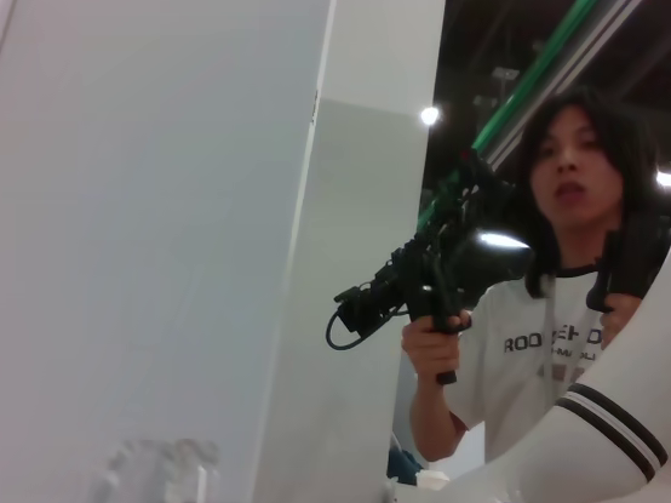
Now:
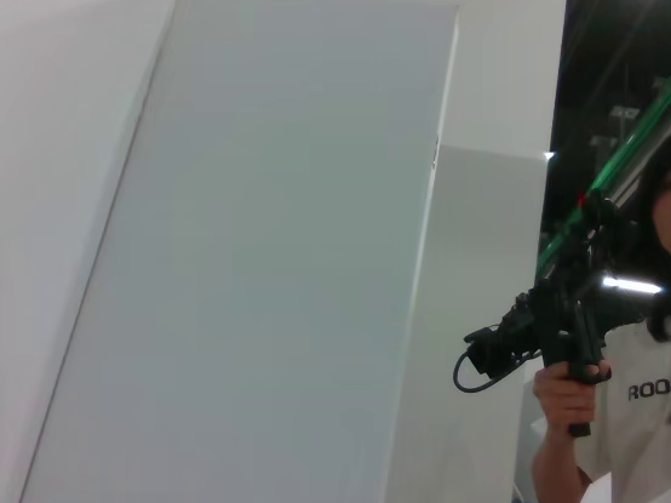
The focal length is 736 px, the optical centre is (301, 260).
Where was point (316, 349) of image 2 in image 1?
[189, 309]
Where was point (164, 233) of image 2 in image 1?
[23, 186]
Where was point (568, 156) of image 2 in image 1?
[451, 116]
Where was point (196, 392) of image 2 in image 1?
[60, 356]
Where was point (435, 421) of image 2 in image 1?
[317, 375]
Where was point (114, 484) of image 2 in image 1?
out of view
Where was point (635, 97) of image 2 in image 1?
[515, 59]
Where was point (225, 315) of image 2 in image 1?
[92, 275]
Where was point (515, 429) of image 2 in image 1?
[393, 381]
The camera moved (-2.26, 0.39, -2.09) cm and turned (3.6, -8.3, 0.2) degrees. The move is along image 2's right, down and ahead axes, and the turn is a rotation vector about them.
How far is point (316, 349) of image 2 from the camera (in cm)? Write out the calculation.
Match in image 1: (189, 309)
Lens distortion: small
Corrected for the turn = (189, 309) rotated by (-3.6, 8.3, -0.2) degrees = (296, 355)
Parallax in x = 296 - 316 = -20 px
Pixels from centre = 296 - 301 = -5 px
Depth = (focal length * move right - pixels from centre * move ahead) / parallax = (736 * (-2.26) - (-5) * (-2.09)) / (-20) = (-1663.36 - 10.45) / (-20) = -1673.81 / (-20) = 83.7 cm
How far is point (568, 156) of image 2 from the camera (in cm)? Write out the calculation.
Match in image 1: (451, 116)
Lens distortion: small
Corrected for the turn = (451, 116) rotated by (-3.6, 8.3, -0.2) degrees = (564, 158)
Parallax in x = 564 - 568 = -4 px, too small to triangulate
Depth: about 471.7 cm
